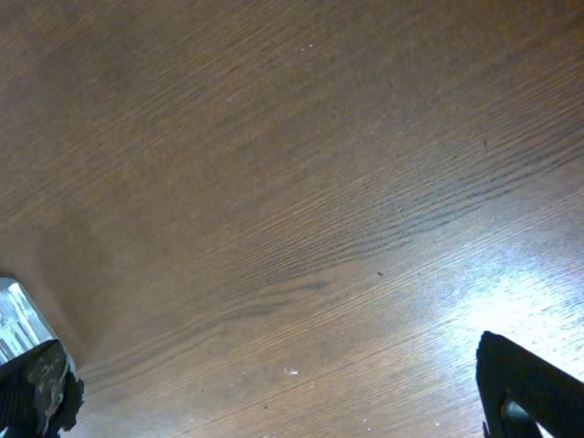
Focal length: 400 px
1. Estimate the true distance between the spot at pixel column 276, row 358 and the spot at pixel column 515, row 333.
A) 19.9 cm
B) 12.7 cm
A) 19.9 cm
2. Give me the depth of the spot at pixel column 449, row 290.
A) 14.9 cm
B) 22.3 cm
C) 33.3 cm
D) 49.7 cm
C) 33.3 cm
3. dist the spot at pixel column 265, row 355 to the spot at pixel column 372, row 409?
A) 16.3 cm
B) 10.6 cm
B) 10.6 cm
